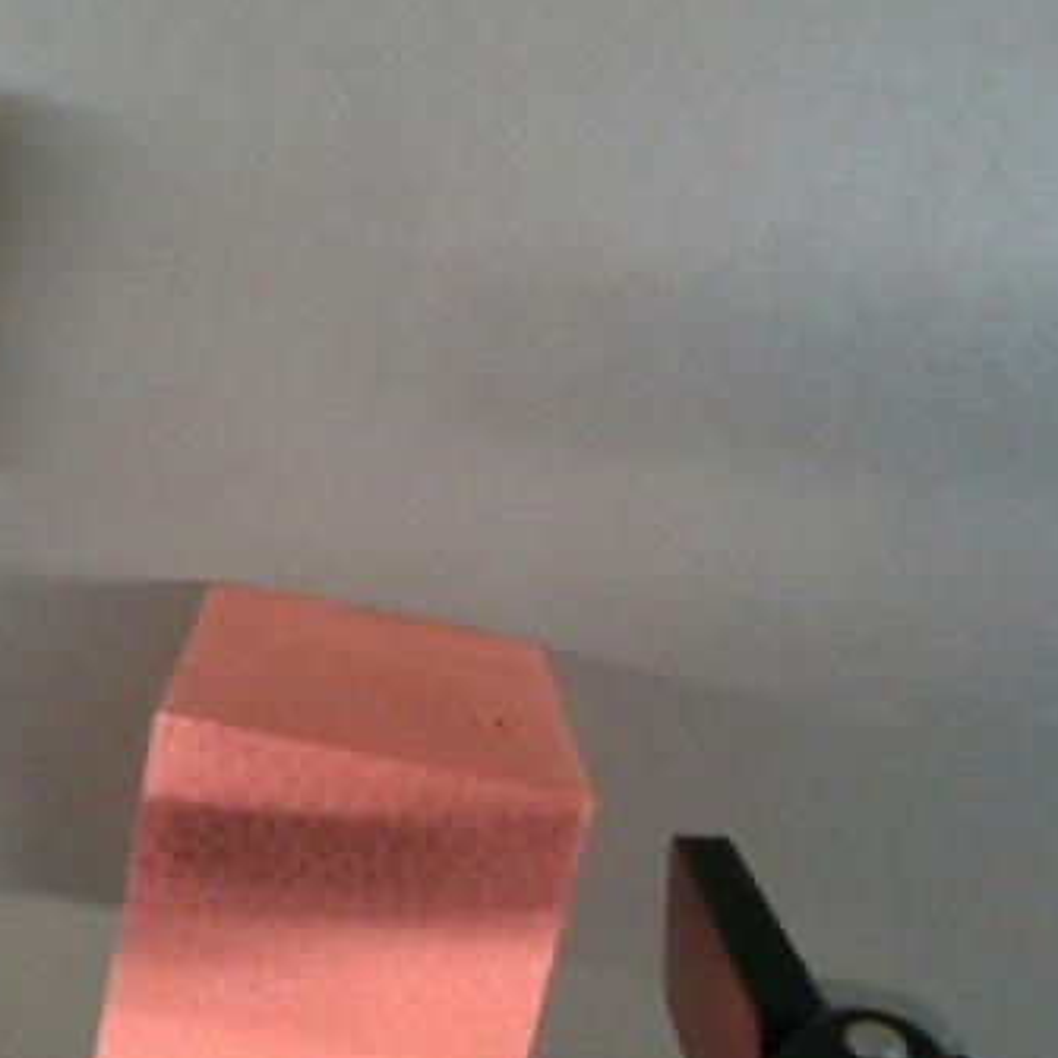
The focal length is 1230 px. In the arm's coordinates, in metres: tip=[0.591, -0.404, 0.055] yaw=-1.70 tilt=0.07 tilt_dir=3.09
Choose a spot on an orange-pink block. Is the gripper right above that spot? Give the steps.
Orange-pink block: pixel (342, 898)
Spot straight below the gripper: (309, 899)
Offset right in the picture ~ 0.005 m
Offset up in the picture ~ 0.001 m
Picture right, in the arm's axes = (cos(yaw), sin(yaw)) = (cos(-1.70), sin(-1.70)) = (-0.129, -0.992)
Picture up, in the arm's axes = (-sin(yaw), cos(yaw)) = (0.992, -0.129)
Move = offset right * picture right + offset up * picture up = 0.005 * (-0.129, -0.992) + 0.001 * (0.992, -0.129) = (0.000, -0.005) m
Target = tip + move = (0.591, -0.404) + (0.000, -0.005) = (0.591, -0.409) m
Distance to move = sqrt(0.000**2 + (-0.005)**2) = 0.005 m
Lined up (within 0.02 m)? 0.005 < 0.02, so yes
